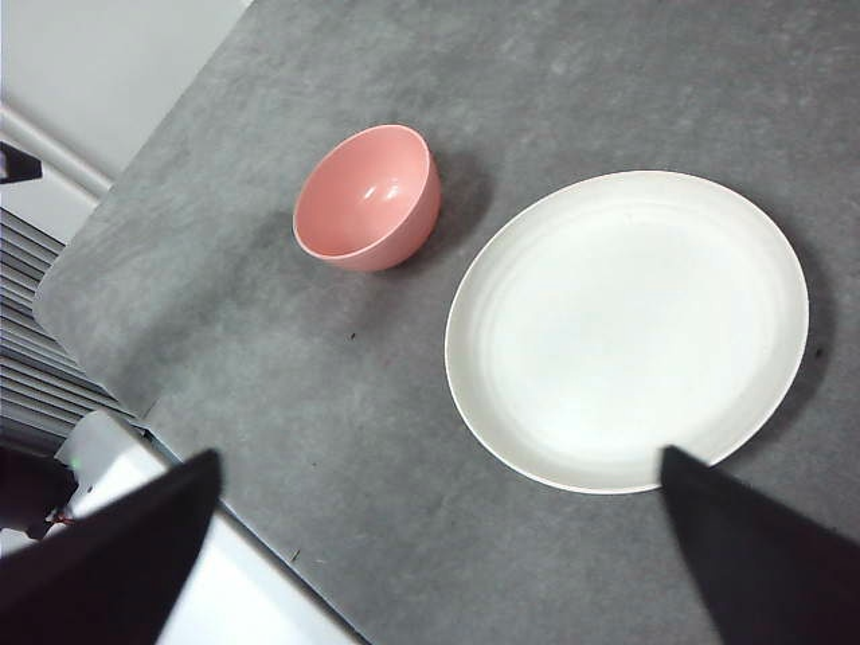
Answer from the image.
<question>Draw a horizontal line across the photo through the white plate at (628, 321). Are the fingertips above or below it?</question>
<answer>Below.</answer>
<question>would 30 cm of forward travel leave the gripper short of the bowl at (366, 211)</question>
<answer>Yes.</answer>
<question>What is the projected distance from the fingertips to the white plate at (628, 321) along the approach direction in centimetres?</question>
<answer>Approx. 23.1 cm.</answer>
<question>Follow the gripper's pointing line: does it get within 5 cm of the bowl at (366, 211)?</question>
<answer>No.</answer>
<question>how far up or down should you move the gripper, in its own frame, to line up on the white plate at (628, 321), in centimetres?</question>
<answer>Down: 5.9 cm.</answer>
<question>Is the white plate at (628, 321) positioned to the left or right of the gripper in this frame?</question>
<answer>Right.</answer>
